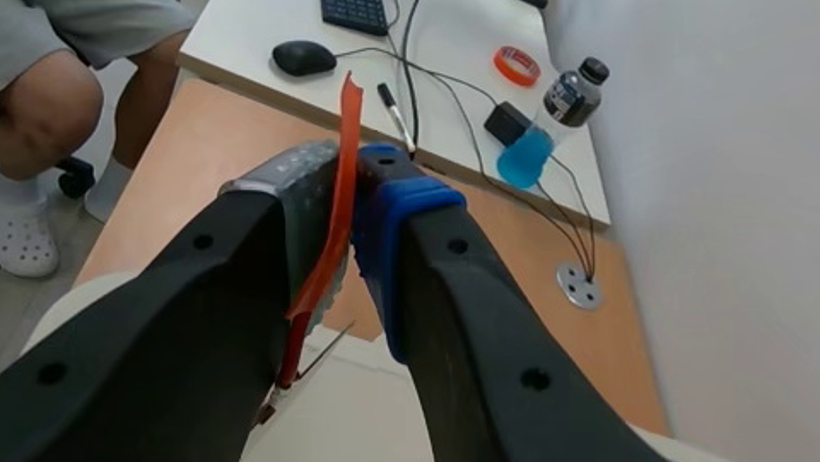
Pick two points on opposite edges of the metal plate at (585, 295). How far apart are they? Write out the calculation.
Physical span: about 7.3 cm
Opposite edges: (557, 273), (601, 302)
Span in the image = sqrt((601 - 557)^2 + (302 - 273)^2) = 53 px
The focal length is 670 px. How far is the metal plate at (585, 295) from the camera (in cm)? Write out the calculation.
Distance from the camera = focal length * physical span / span in the image = 670 * 7.3 / 53 = 92.3 cm
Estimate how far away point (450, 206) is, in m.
0.102
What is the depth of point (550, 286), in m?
0.899
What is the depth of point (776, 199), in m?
0.784
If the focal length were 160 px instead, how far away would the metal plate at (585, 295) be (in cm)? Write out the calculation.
Distance from the camera = focal length * physical span / span in the image = 160 * 7.3 / 53 = 22.0 cm
